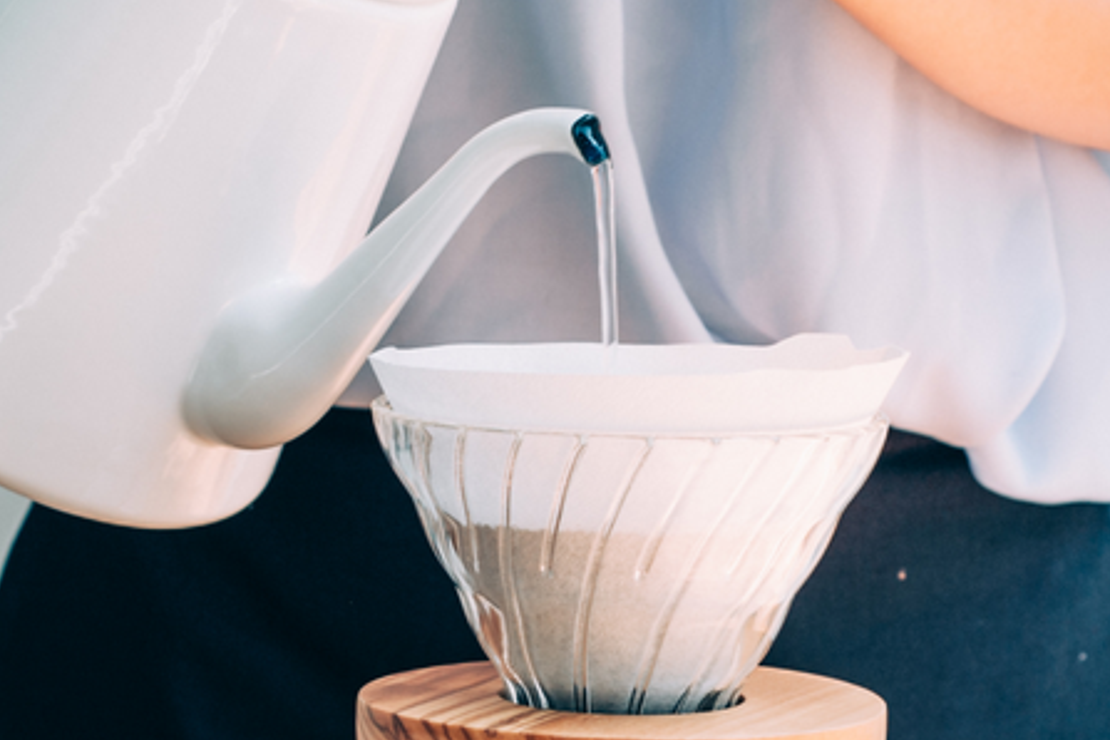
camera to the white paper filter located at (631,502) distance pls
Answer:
56.1 cm
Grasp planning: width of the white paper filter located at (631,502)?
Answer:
9.8 cm
